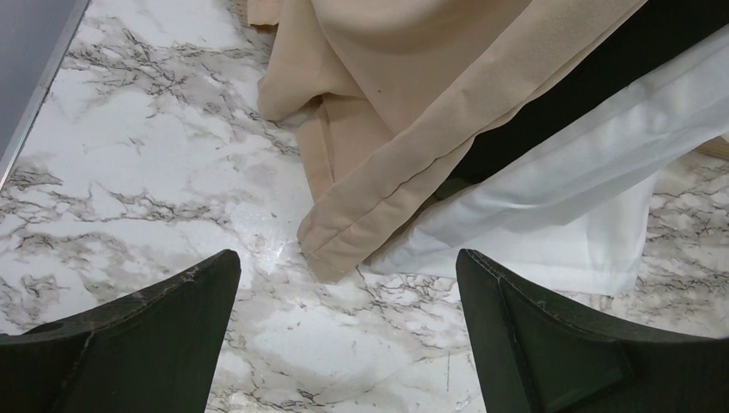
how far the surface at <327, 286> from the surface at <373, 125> Somewhere around 0.148m.
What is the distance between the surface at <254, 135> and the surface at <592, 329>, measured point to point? Around 0.321m, point to point.
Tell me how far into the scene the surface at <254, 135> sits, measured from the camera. Maybe 0.340m.
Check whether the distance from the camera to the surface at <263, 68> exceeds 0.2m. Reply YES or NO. YES
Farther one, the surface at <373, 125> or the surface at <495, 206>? The surface at <373, 125>, it's more distant.
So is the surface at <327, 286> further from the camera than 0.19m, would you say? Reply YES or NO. YES
